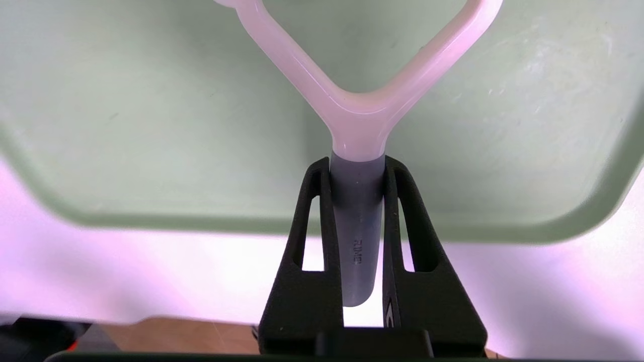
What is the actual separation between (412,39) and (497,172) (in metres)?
0.09

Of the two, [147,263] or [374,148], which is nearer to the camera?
[374,148]

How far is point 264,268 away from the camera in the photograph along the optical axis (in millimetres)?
269

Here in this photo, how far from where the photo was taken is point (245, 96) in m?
0.18

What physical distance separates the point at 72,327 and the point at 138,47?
418mm

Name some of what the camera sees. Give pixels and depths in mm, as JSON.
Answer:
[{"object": "peeler", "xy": [357, 201], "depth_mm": 117}]

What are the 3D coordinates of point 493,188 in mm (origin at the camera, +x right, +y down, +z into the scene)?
(100, 3, 192)

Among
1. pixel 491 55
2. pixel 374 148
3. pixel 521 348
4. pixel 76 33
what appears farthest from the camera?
pixel 521 348

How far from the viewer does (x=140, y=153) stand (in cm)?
21.5

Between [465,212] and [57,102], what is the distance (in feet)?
0.86

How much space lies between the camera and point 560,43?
14.4 cm

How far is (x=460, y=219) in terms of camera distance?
8.21 inches

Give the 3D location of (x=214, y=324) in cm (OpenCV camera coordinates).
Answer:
(-11.4, 14.6, 33.5)

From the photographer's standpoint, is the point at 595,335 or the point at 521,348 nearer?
the point at 595,335

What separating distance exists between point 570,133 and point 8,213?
412mm

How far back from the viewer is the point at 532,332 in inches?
10.56

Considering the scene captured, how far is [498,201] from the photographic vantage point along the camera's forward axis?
0.20 m

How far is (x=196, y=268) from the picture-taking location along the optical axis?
282mm
